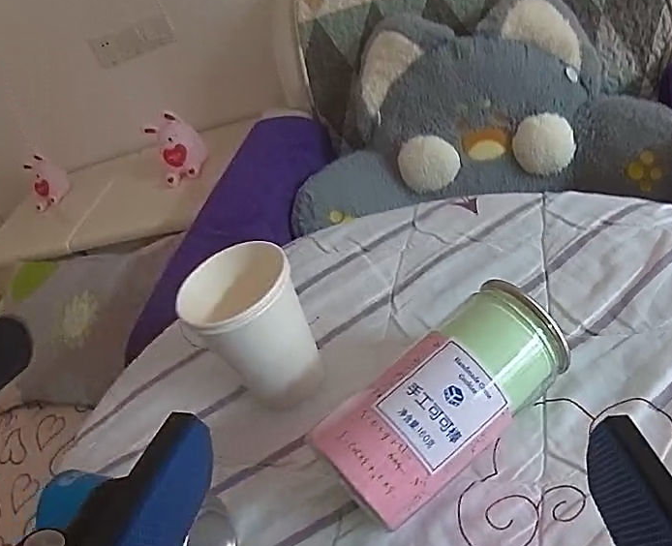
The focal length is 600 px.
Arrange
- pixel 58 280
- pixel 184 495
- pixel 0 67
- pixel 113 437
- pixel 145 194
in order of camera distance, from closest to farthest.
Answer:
pixel 184 495 < pixel 113 437 < pixel 58 280 < pixel 145 194 < pixel 0 67

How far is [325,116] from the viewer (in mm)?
1074

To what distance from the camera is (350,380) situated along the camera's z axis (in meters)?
0.379

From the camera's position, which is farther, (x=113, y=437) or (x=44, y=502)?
(x=113, y=437)

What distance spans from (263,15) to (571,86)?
2.343 feet

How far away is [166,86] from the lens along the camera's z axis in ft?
4.624

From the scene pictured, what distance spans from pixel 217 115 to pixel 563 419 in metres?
1.292

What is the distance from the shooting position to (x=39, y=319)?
1177 mm

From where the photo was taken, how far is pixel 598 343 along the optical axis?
325 millimetres

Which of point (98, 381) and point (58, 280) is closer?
point (98, 381)

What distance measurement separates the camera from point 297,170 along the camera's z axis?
98.5 centimetres

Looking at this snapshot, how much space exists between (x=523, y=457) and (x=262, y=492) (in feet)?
0.499

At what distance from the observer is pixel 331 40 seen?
101.3cm

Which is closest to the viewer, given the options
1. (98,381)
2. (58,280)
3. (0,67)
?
(98,381)

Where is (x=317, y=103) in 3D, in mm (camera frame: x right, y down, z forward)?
(-38, -312, 1071)

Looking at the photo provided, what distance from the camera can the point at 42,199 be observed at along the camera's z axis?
153.8 centimetres

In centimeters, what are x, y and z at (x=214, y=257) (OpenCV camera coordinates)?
(-7.8, -0.9, 37.7)

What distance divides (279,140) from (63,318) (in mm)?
578

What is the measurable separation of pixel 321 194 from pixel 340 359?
55.4cm

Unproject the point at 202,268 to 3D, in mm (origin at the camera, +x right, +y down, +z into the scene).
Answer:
(-85, -3, 373)

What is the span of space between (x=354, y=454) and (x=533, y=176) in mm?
678

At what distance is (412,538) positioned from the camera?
0.283 metres
